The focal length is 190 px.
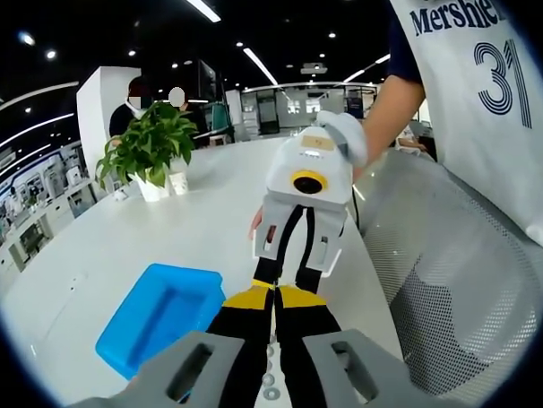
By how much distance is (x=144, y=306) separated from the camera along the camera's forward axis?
7.52 inches

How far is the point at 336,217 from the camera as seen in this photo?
0.582 ft

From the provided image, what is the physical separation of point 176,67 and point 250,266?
179.93 inches

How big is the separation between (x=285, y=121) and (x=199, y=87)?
4.222m

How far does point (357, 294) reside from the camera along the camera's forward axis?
21.2cm

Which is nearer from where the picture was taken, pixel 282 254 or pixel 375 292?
pixel 282 254

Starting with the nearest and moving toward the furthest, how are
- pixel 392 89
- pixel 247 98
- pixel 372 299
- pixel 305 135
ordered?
1. pixel 305 135
2. pixel 372 299
3. pixel 392 89
4. pixel 247 98

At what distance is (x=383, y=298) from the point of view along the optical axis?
7.69 inches

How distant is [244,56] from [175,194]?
4382 mm

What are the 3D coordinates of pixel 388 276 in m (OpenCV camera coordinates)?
(0.177, 0.110, 0.233)

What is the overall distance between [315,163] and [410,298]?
225mm

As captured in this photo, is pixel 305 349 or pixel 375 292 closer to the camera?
pixel 305 349

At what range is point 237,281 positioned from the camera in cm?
26.4

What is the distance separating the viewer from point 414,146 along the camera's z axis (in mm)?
1753

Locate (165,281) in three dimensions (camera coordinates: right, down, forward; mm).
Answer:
(-161, 117, 239)

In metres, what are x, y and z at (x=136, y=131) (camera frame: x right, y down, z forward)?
(-0.441, -0.237, 0.471)

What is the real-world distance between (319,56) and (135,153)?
5034mm

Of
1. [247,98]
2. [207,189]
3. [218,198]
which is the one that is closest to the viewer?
[218,198]

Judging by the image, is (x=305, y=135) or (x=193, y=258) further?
(x=193, y=258)

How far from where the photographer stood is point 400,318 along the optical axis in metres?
0.170

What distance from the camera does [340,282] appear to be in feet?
0.779

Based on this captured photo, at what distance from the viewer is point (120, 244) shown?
370 millimetres

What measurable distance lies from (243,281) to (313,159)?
210 millimetres
